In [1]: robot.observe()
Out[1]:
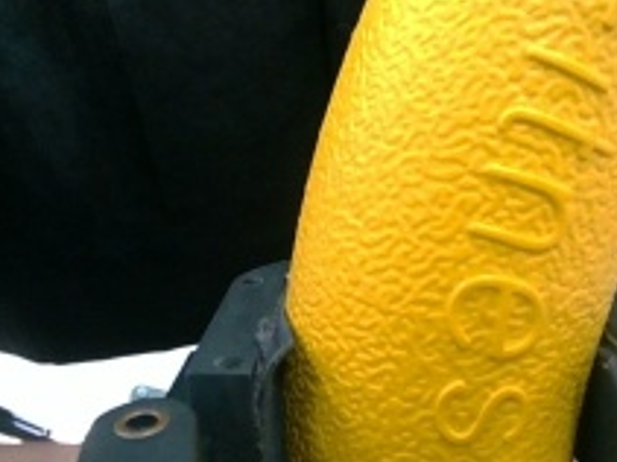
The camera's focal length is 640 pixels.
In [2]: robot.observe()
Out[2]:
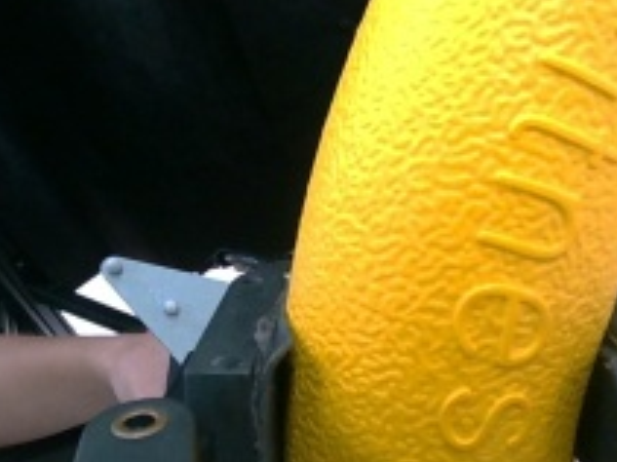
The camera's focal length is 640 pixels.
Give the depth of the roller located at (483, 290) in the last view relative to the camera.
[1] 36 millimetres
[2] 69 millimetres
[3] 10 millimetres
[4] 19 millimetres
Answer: [2]
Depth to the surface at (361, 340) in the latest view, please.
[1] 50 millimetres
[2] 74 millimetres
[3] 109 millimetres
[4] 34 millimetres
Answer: [2]
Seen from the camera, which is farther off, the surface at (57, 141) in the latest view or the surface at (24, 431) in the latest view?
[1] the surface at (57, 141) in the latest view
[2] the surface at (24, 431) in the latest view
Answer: [1]
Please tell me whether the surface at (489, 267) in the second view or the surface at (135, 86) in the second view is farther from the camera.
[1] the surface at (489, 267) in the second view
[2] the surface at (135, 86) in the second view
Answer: [2]
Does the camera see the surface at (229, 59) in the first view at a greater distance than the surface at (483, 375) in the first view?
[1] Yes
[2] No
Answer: [1]
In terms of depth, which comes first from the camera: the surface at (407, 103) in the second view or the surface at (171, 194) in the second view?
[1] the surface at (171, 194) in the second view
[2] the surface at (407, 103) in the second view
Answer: [2]
